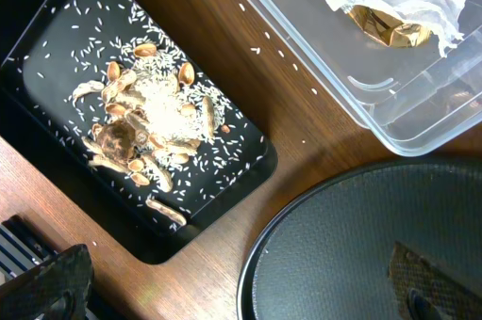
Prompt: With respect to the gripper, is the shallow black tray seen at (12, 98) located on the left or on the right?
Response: left

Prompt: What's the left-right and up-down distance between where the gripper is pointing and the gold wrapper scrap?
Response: 4.6 in right, 2.0 in up

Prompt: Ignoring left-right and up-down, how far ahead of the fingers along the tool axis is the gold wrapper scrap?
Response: 7.0 in

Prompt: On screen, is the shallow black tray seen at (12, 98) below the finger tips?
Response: no

